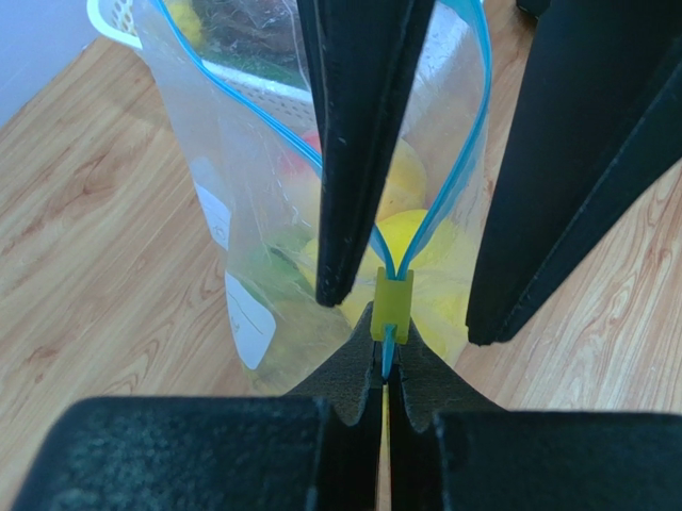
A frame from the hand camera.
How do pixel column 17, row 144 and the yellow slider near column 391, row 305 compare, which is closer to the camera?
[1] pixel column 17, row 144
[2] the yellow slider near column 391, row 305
2
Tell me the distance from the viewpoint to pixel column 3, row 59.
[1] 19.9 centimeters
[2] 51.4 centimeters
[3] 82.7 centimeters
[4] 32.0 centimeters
2
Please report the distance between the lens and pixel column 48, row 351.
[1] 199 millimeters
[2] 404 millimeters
2
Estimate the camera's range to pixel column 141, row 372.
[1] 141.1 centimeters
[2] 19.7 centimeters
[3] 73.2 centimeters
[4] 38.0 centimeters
4
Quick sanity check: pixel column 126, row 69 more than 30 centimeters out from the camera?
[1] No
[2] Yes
2
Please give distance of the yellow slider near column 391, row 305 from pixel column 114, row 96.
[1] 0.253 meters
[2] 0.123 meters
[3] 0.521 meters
3
